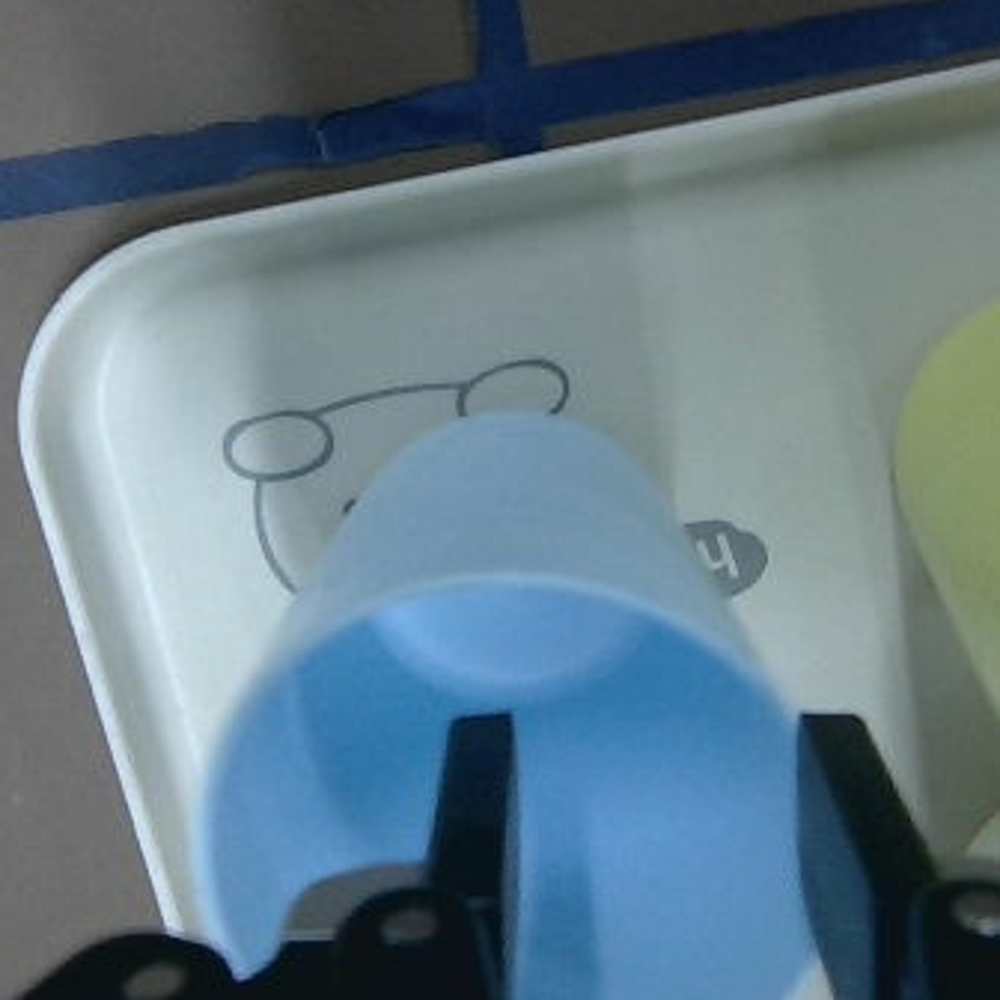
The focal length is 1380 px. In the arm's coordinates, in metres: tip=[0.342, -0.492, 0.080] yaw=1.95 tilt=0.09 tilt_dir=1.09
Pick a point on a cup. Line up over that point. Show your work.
Cup: pixel (513, 611)
Where the gripper would land: (596, 548)
Gap right in the picture ≈ -0.014 m
Gap up in the picture ≈ -0.009 m
Picture right, in the arm's axes = (cos(yaw), sin(yaw)) = (cos(1.95), sin(1.95)) = (-0.370, 0.929)
Picture up, in the arm's axes = (-sin(yaw), cos(yaw)) = (-0.929, -0.370)
Move = gap right × picture right + gap up × picture up = -0.014 × (-0.370, 0.929) + (-0.009) × (-0.929, -0.370) = (0.014, -0.010) m
Target = tip + move = (0.342, -0.492) + (0.014, -0.010) = (0.356, -0.502) m
Length of the move = √(0.014² + (-0.010)²) = 0.017 m
Lined up before the move (within 0.02 m)? 0.017 < 0.02, so yes
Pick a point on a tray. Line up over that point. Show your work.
Tray: pixel (96, 477)
Where the gripper would land: (596, 548)
Gap right in the picture ≈ -0.084 m
Gap up in the picture ≈ 0.017 m
Picture right, in the arm's axes = (cos(yaw), sin(yaw)) = (cos(1.95), sin(1.95)) = (-0.370, 0.929)
Picture up, in the arm's axes = (-sin(yaw), cos(yaw)) = (-0.929, -0.370)
Move = gap right × picture right + gap up × picture up = -0.084 × (-0.370, 0.929) + 0.017 × (-0.929, -0.370) = (0.015, -0.084) m
Target = tip + move = (0.342, -0.492) + (0.015, -0.084) = (0.357, -0.576) m
Length of the move = √(0.015² + (-0.084)²) = 0.085 m
Lined up before the move (within 0.02 m)? 0.085 ≥ 0.02, so no
